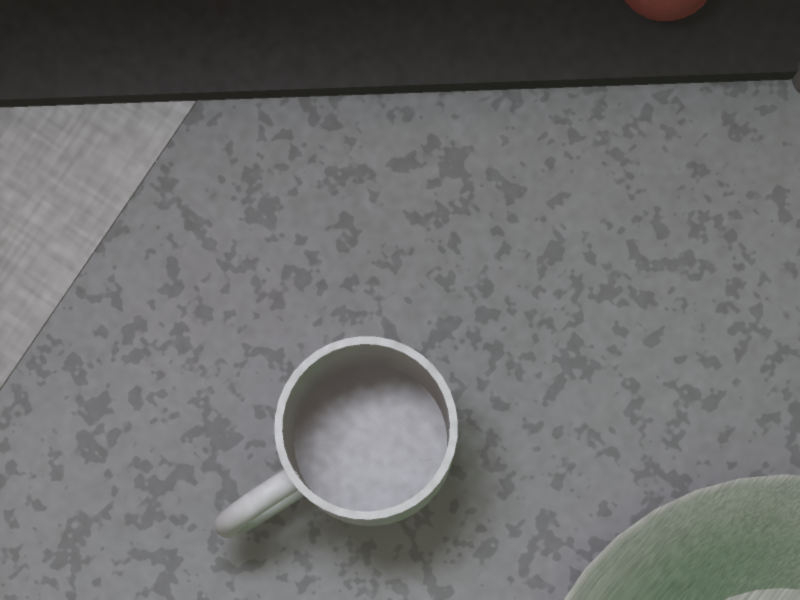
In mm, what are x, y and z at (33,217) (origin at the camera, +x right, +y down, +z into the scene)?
(-157, -35, 866)

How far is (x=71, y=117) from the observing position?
87.3cm

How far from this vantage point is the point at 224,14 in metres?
0.864

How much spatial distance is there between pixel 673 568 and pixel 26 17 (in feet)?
1.178

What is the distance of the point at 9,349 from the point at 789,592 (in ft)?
1.126

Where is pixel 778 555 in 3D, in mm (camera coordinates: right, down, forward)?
(157, 106, 836)

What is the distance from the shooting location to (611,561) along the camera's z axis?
0.825 m

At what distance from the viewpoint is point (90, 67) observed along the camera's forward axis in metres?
0.861

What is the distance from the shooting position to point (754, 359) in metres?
0.857

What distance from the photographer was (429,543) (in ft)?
2.780

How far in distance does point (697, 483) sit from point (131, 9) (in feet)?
1.030

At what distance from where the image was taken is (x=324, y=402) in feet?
2.796

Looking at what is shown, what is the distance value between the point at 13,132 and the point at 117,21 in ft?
0.217

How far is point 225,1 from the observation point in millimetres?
865

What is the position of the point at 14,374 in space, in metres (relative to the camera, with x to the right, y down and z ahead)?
(-0.164, 0.032, 0.859)

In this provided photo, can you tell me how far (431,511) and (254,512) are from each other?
0.097 meters

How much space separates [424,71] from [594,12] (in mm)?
77

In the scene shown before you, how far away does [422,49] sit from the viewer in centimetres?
86.1
